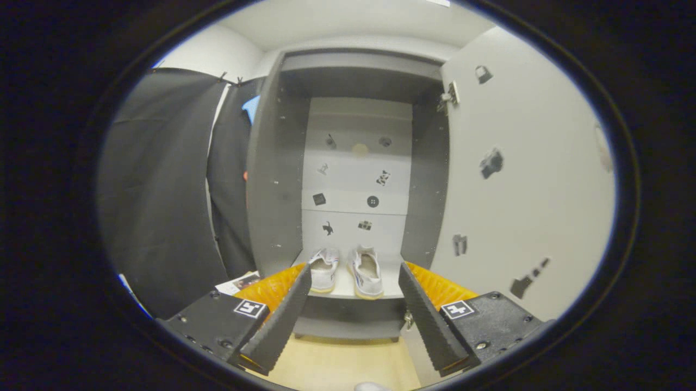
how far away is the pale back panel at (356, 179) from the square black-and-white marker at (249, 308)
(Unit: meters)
0.49 m
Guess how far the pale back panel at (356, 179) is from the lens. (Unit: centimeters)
53 cm
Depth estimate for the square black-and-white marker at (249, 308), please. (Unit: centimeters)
7 cm
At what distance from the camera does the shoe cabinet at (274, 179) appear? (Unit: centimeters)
35 cm
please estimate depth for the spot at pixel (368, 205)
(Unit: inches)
21 in
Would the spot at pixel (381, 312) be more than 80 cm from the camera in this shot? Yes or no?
no
